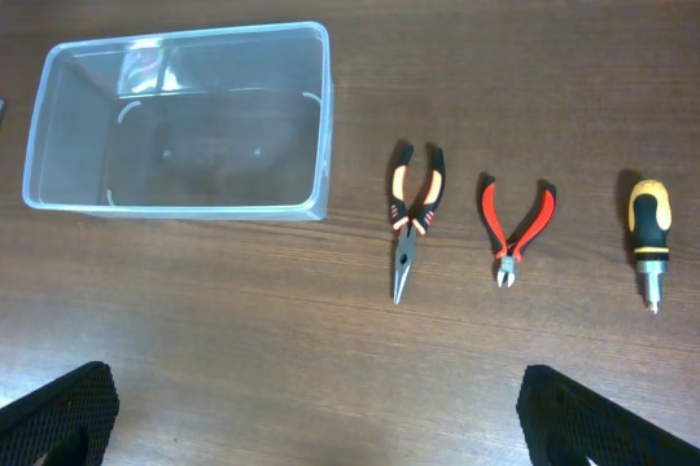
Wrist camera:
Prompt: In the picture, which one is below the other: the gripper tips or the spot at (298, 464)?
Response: In the picture, the spot at (298, 464) is below the gripper tips.

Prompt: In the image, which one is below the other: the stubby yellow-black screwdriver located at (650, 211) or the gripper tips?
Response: In the image, the gripper tips are below the stubby yellow-black screwdriver located at (650, 211).

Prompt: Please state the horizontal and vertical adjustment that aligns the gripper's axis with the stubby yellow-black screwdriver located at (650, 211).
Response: Move the gripper 30.0 cm to the right and 6.9 cm down.

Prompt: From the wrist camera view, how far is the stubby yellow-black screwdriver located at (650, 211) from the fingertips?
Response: I estimate 41.7 cm.

